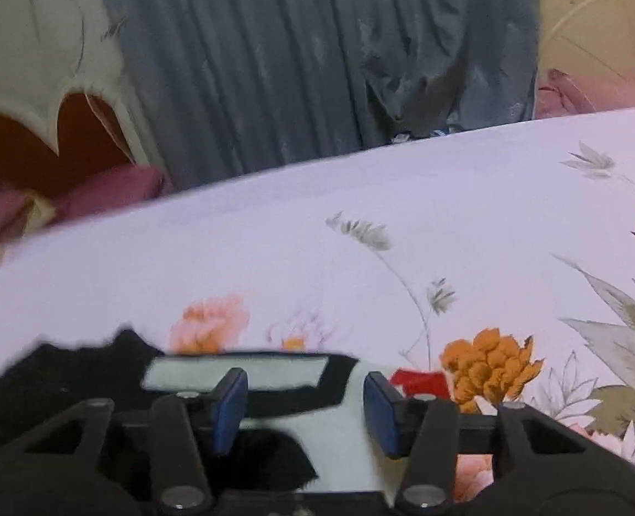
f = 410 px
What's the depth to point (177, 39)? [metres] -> About 1.222 m.
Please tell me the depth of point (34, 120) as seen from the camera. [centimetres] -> About 138.2 cm.
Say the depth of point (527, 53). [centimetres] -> About 107.7 cm.
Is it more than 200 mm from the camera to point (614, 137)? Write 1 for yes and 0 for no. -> 1
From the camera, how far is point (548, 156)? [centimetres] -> About 32.9 cm.
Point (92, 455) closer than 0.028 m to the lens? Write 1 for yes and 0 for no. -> 0
